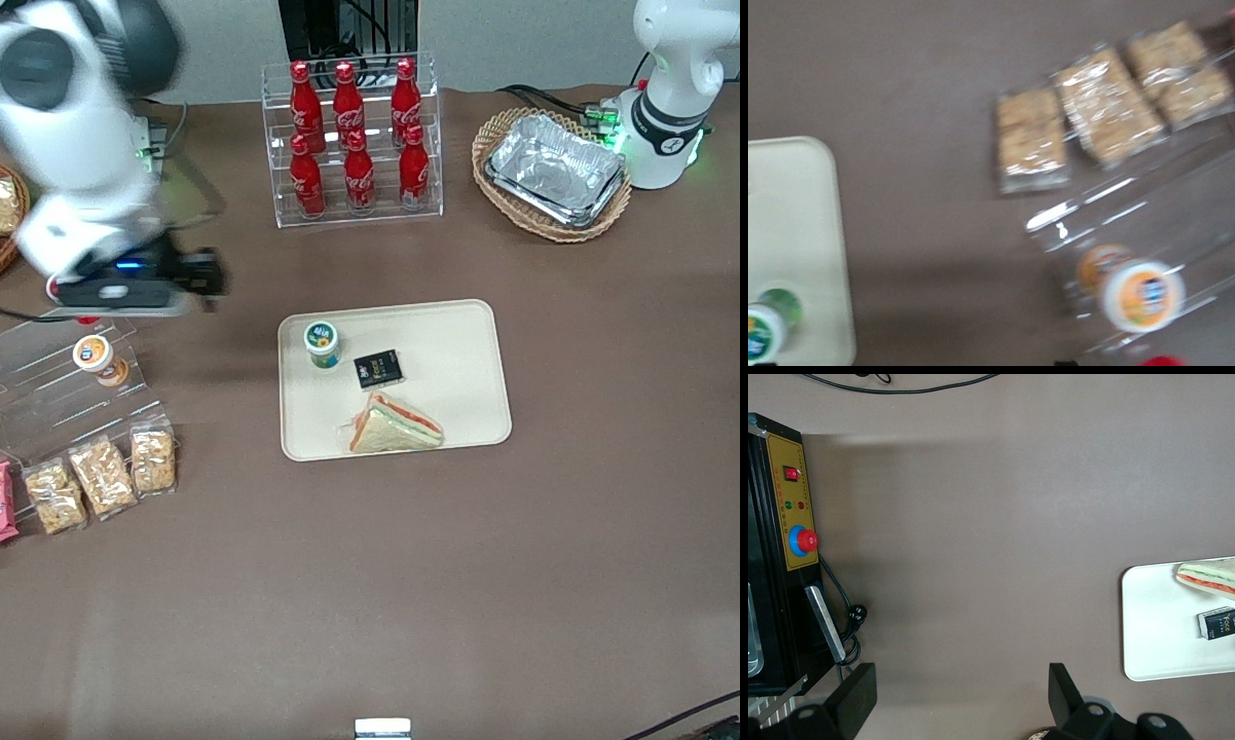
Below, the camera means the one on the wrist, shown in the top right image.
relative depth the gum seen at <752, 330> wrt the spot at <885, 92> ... -9 cm.
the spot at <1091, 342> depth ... 53 cm.
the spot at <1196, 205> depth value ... 54 cm.
